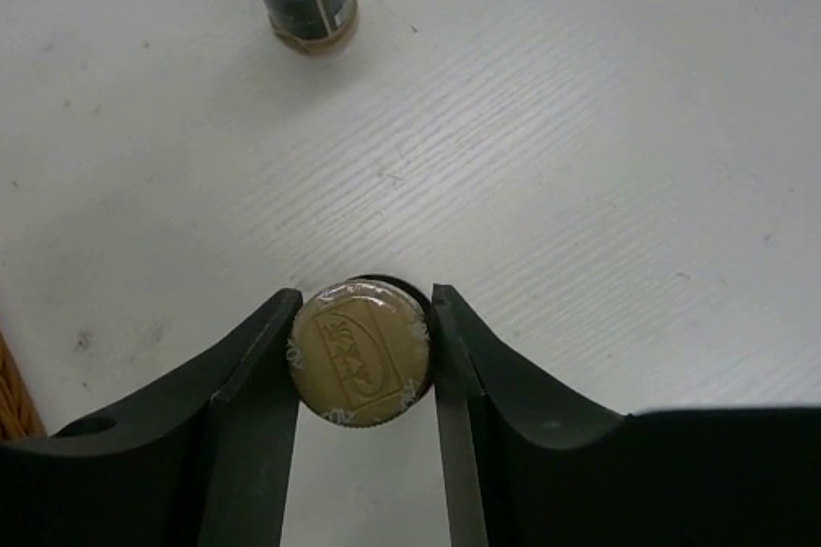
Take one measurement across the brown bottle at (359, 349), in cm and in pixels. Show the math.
Physical size ≈ 2.8 cm
Endpoints: (359, 277), (359, 427)
Size in pixels = 427 - 277 = 150 px
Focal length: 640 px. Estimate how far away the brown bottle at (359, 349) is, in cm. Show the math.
Distance = focal length × physical size / size in pixels = 640 × 2.8 / 150 = 11.9 cm
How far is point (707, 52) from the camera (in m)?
0.282
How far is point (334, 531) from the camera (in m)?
0.259
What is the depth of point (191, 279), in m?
0.279
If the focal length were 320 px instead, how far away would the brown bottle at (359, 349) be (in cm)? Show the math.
Distance = focal length × physical size / size in pixels = 320 × 2.8 / 150 = 6.0 cm
